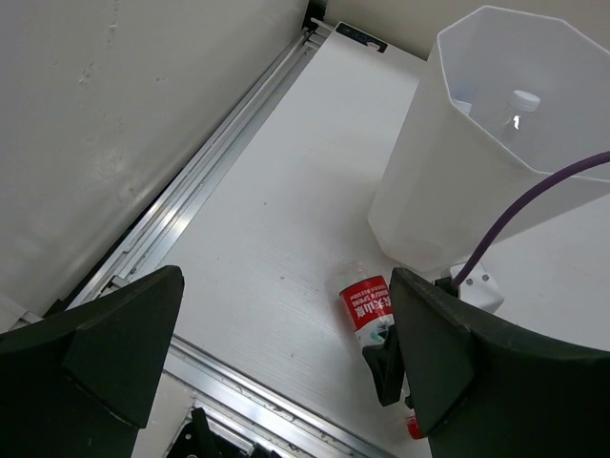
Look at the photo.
What's the as-the-crow-flies distance from the aluminium rail at (191, 205) to the spot at pixel (582, 283)? Tell me briefly.
About 0.629 metres.

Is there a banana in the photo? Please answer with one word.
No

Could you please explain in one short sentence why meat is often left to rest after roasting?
Resting lets the juices settle back into the meat so it stays moist when cut.

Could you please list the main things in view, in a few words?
Bottles, white bin, purple cable, metal rails, gripper

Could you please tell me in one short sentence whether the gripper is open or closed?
The gripper is open.

